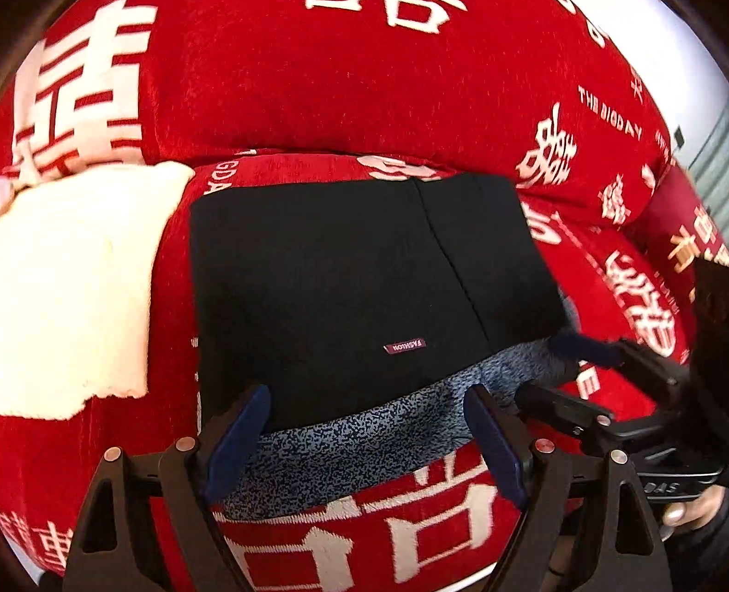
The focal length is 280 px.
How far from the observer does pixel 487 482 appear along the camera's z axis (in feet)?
0.52

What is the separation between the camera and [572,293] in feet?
1.01

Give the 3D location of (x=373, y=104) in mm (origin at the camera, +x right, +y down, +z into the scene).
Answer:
(11, -262, 326)

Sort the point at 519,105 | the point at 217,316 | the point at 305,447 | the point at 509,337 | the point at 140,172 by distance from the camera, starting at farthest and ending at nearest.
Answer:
the point at 519,105 → the point at 140,172 → the point at 509,337 → the point at 217,316 → the point at 305,447

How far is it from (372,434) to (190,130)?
1.376 feet

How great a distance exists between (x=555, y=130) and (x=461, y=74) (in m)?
0.25

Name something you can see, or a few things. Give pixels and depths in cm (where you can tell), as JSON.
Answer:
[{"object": "white fluffy cloth", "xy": [74, 290]}, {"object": "red sofa cover", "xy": [365, 87], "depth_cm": 30.4}, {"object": "blue speckled cloth", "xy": [365, 438], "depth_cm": 10.9}]

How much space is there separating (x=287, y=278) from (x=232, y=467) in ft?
0.32

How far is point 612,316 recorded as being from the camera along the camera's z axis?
1.037 feet

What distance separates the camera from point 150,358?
0.15 metres

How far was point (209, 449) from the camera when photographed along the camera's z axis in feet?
0.21

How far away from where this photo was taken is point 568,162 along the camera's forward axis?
0.46 meters

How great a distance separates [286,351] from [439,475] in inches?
5.05

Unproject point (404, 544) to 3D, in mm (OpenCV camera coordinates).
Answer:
(25, 158, 128)

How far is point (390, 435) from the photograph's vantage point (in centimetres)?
11.3

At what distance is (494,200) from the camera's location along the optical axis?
22.2 centimetres

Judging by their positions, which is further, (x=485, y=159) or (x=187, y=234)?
(x=485, y=159)

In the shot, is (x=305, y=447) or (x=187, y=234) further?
(x=187, y=234)
